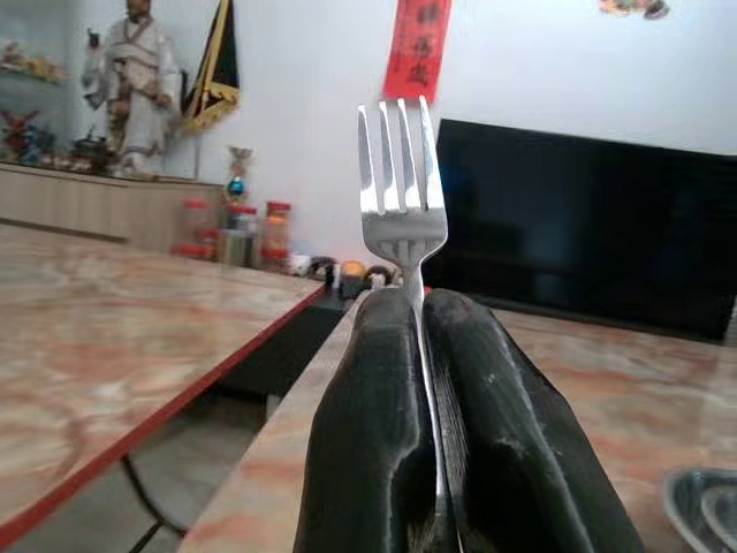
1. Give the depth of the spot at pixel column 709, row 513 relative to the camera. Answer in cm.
The spot at pixel column 709, row 513 sits about 30.7 cm away.
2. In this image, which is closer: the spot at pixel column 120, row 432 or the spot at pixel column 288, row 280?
The spot at pixel column 120, row 432 is in front.
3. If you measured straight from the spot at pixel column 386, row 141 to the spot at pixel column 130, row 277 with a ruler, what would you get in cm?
Estimated: 97.9 cm.
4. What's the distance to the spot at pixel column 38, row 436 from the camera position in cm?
Around 39.1 cm.
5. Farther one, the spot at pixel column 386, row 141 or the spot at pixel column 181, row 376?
The spot at pixel column 181, row 376, I'd say.
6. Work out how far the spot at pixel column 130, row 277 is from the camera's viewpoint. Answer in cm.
Somewhere near 97.7 cm.
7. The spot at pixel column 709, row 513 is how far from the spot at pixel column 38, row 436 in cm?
My estimate is 50.9 cm.
